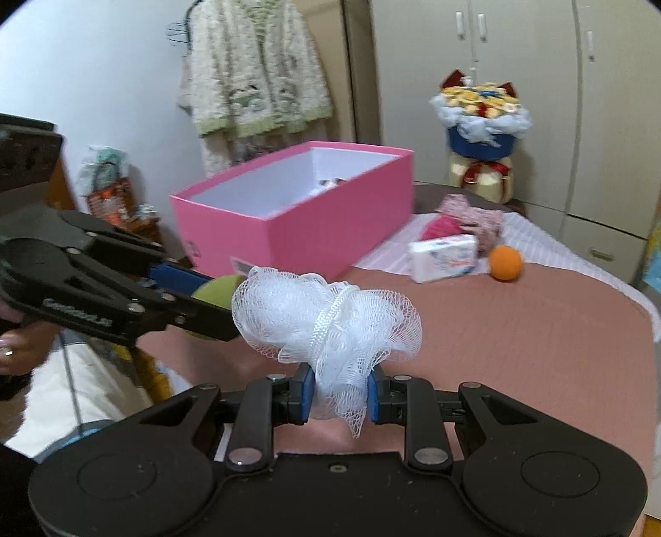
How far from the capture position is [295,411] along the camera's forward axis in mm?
92

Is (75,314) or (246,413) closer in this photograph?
(246,413)

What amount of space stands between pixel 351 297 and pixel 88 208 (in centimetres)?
152.5

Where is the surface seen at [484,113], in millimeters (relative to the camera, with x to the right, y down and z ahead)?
(376, -393, 647)

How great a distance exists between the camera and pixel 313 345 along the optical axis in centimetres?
12.5

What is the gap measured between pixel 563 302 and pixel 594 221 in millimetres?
813

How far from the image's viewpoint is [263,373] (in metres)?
0.26

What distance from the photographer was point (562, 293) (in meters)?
0.30

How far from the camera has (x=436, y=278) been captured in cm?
34.7

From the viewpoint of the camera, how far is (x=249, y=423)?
69 millimetres

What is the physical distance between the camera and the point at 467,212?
0.36 metres

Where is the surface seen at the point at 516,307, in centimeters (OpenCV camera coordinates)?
(20.0, 3.8, 29.5)

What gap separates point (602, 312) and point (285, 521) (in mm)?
403

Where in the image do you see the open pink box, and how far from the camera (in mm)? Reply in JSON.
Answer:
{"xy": [299, 215], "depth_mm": 285}

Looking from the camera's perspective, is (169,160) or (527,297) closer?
(527,297)

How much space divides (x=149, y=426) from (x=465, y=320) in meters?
0.29

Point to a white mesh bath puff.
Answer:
(324, 320)

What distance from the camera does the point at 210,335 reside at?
0.551 ft
